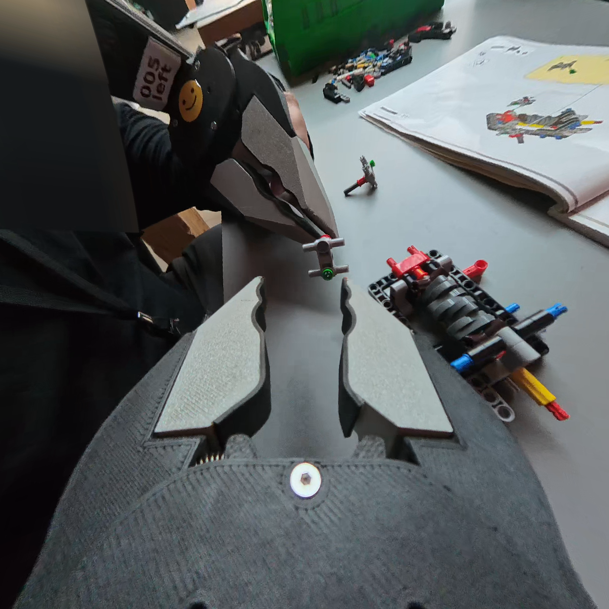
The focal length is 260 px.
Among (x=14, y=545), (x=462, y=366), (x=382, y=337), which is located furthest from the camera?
(x=14, y=545)

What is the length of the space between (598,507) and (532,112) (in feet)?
0.954

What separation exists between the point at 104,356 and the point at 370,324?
0.734ft

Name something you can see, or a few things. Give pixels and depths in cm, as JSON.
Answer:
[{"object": "grey table", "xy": [428, 214], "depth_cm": 21.1}, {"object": "green box", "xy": [329, 29], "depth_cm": 41.7}, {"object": "partly built model", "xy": [461, 316], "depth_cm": 13.4}, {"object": "open instruction booklet", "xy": [478, 115], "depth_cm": 24.6}]

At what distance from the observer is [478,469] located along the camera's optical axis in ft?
0.182

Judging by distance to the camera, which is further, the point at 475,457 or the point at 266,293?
the point at 266,293

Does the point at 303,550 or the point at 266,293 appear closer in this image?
the point at 303,550

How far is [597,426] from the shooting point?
118 millimetres

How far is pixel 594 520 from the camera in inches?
4.09

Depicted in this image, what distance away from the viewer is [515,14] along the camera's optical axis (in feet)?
1.114

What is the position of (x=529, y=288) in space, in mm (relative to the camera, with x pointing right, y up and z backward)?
(139, 10, -158)

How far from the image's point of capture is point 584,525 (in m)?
0.104

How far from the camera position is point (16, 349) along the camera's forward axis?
166 mm

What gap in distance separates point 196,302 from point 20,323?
208 mm

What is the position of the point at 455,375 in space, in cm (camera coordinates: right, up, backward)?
(4.6, -2.2, -7.7)

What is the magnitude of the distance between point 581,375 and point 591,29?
39.7 centimetres

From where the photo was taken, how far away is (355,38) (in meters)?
0.433

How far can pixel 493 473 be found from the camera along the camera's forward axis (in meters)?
0.055
